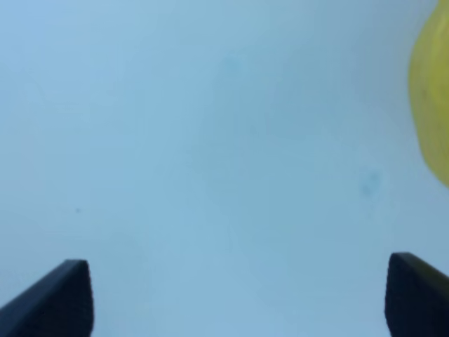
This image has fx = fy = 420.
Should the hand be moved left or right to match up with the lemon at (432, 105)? The answer is right.
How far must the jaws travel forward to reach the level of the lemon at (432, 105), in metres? The lemon at (432, 105): 0.101 m.
